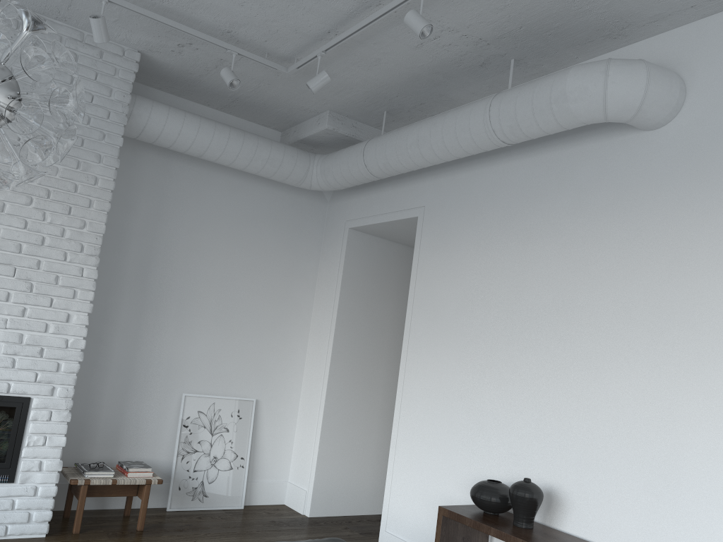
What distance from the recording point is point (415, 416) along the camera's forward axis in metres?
4.30

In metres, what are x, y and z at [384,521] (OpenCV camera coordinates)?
(0.16, 1.75, 4.36)

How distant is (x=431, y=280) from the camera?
4425 mm

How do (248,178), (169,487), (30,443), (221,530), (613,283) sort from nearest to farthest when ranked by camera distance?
(613,283), (30,443), (221,530), (169,487), (248,178)

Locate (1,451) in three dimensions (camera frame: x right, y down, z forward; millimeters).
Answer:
(-2165, 1084, 3761)

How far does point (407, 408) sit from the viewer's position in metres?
4.38

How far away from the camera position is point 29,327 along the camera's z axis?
3856 mm

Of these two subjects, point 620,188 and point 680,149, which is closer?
point 680,149

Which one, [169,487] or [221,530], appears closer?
[221,530]

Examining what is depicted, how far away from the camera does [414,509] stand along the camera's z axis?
163 inches

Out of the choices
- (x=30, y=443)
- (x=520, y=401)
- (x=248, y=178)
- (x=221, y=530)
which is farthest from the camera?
(x=248, y=178)

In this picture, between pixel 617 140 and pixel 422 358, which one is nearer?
pixel 617 140

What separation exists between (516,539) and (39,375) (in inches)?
116

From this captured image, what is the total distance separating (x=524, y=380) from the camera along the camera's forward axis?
11.8 feet

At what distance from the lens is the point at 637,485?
294 cm

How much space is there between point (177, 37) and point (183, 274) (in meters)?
1.84

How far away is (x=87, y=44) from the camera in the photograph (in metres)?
4.11

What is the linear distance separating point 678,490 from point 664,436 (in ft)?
0.77

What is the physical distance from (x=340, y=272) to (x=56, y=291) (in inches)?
90.4

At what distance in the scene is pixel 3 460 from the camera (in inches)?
148

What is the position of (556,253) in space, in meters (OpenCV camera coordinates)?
(1.11, -0.10, 3.58)

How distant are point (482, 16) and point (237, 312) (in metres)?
3.09

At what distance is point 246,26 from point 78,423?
3022 mm
